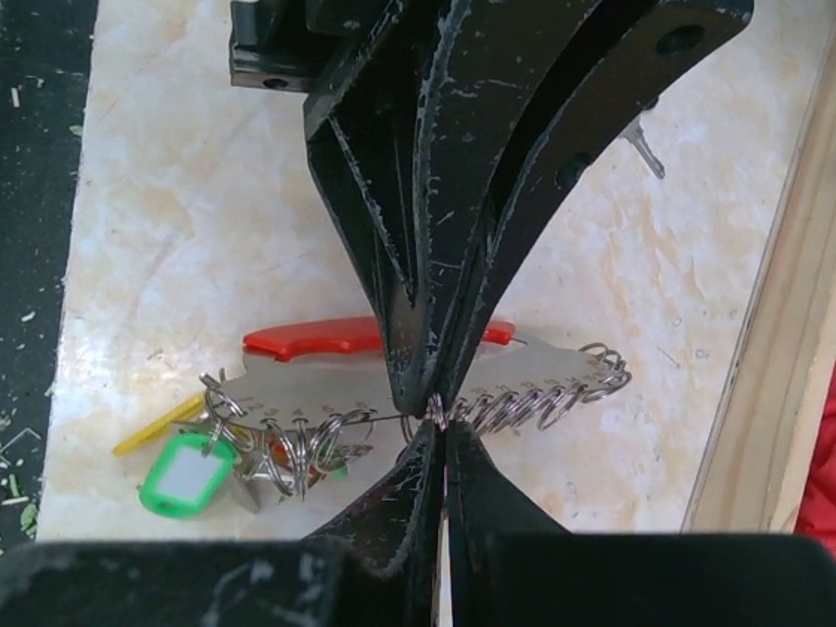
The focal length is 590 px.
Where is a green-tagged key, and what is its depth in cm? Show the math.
Pixel: (185, 478)
Opposite edges: (158, 458), (213, 493)
Size in pixels = sqrt((213 - 158)^2 + (493 - 458)^2) = 65 px
Actual size: about 2.2 cm
Depth = focal length * actual size / size in pixels = 590 * 2.2 / 65 = 20.0 cm
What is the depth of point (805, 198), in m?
0.359
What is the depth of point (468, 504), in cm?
9.1
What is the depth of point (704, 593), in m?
0.032
